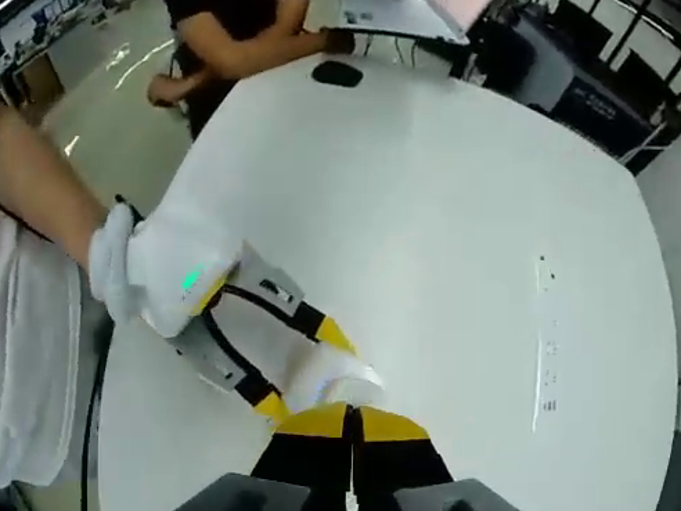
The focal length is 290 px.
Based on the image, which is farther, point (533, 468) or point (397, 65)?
point (397, 65)

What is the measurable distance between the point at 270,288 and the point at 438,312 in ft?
0.714

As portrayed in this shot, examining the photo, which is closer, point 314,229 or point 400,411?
point 400,411

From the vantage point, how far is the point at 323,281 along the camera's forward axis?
1.121ft

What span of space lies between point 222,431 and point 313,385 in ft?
0.556

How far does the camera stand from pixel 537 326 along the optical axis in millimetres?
341

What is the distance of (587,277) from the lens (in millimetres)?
388

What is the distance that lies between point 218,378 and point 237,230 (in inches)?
8.56

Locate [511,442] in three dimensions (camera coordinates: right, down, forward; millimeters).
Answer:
(222, 238, 273)

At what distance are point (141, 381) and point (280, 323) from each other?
0.193 meters

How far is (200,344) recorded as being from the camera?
0.182m

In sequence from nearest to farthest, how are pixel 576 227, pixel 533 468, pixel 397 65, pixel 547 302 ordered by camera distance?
pixel 533 468 → pixel 547 302 → pixel 576 227 → pixel 397 65

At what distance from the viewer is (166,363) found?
282 millimetres

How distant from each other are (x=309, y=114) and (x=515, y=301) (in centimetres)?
44.4

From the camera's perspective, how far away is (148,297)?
0.121 m

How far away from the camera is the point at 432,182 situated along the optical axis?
0.425 meters

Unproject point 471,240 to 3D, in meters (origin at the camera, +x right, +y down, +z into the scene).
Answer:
(0.185, -0.023, 0.387)

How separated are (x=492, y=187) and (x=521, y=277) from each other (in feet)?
0.532

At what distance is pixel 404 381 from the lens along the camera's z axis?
301mm

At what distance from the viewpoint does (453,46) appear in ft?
1.478

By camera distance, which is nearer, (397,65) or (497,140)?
(497,140)

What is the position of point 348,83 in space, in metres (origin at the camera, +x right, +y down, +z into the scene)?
(0.014, -0.343, 0.512)

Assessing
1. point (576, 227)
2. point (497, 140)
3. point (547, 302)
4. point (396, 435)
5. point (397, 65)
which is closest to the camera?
point (396, 435)
